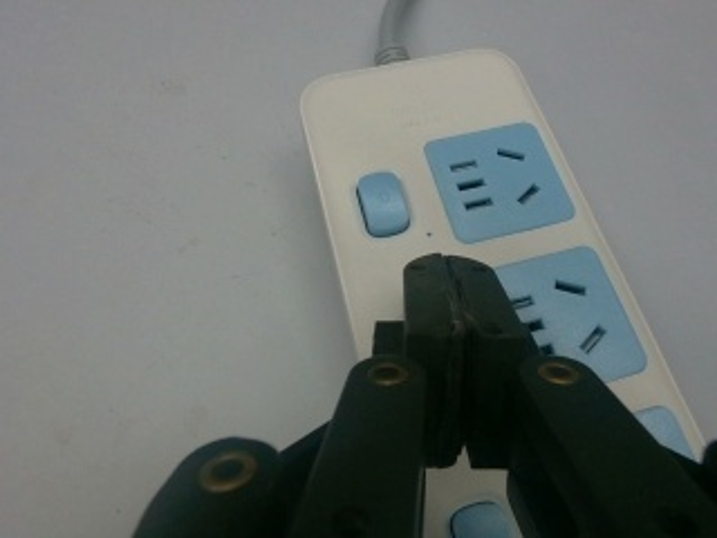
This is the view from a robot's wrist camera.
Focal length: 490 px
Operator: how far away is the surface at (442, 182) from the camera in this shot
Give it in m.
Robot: Roughly 0.132 metres from the viewpoint.
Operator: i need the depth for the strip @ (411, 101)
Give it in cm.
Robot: Somewhere near 14.5 centimetres.
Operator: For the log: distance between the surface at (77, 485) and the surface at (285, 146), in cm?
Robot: Estimated: 11.9 centimetres.
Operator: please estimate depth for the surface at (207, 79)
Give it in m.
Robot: Maybe 0.192 metres.
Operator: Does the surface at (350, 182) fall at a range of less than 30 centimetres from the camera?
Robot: yes
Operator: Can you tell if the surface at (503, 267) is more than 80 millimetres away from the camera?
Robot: yes
